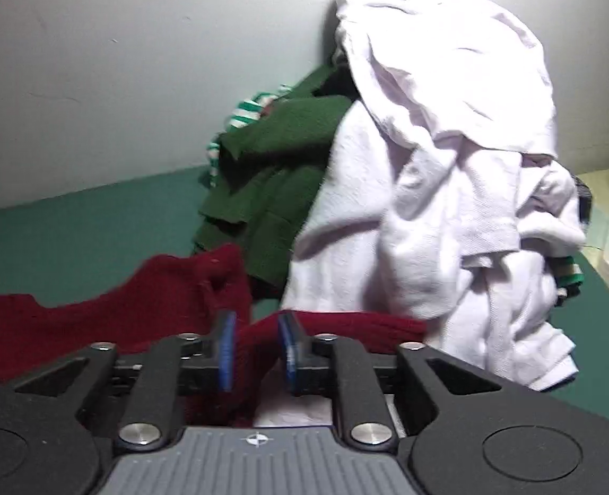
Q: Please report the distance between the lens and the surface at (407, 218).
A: The camera is 0.203 m from the surface at (407, 218).
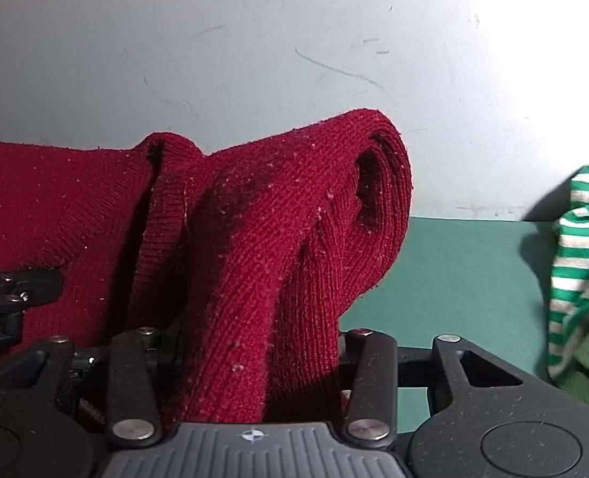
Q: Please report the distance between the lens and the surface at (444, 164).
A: The camera is 0.299 m from the surface at (444, 164).
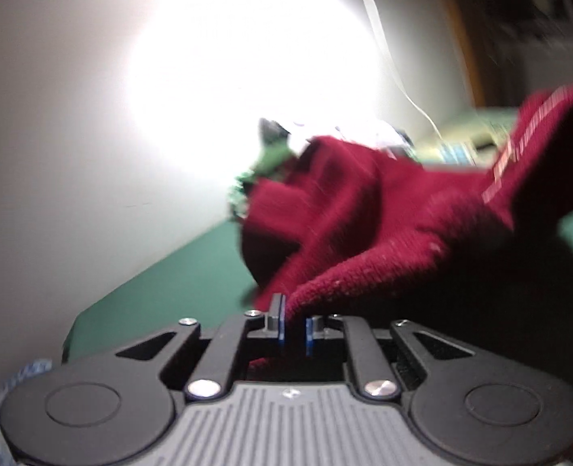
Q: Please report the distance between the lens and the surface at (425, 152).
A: The camera is 0.926 m from the surface at (425, 152).
